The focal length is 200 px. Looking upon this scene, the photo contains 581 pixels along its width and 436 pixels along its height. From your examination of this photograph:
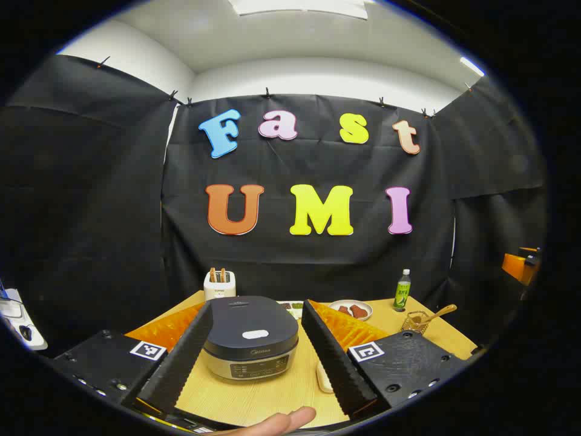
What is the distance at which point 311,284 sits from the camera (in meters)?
1.005

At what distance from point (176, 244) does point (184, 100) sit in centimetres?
119.0

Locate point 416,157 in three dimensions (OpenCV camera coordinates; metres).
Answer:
(0.840, -0.441, 1.010)

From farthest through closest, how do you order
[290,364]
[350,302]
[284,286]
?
[284,286] → [350,302] → [290,364]

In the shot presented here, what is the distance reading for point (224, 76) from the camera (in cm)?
108.8

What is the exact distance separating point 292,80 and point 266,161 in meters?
0.805

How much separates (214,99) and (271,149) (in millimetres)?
648

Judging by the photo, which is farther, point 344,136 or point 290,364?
point 344,136

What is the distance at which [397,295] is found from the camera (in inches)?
27.88

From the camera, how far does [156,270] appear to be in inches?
32.99

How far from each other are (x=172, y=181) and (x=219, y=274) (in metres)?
0.695

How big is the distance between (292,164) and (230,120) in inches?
20.28

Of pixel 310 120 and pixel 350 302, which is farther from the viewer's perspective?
pixel 310 120

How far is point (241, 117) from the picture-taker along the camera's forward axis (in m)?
1.031

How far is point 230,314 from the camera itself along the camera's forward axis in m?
0.344

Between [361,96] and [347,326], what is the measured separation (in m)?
1.516

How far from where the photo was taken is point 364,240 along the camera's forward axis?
3.344 ft

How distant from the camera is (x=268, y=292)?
983 mm

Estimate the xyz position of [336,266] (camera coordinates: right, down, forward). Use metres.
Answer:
(0.261, 0.302, 1.014)

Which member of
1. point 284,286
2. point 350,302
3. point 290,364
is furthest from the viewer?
point 284,286

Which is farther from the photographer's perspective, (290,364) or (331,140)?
(331,140)

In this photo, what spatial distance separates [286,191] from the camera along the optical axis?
1.044 meters

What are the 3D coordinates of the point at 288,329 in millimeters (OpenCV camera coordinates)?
(3, 242, 315)
